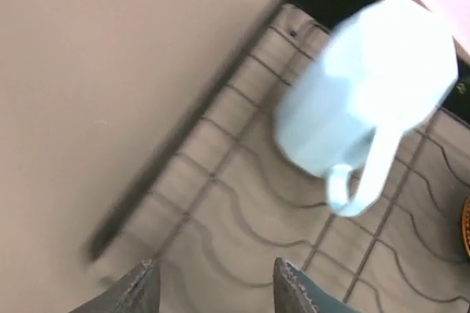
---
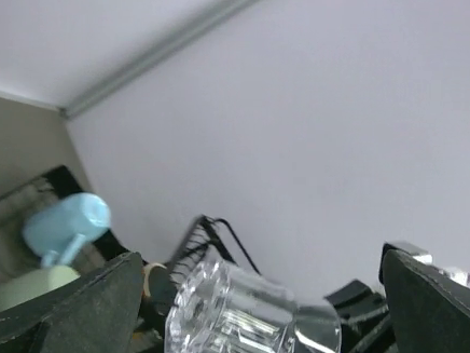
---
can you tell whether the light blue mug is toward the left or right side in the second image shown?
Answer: Left
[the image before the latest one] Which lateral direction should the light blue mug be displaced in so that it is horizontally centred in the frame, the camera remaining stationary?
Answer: Left
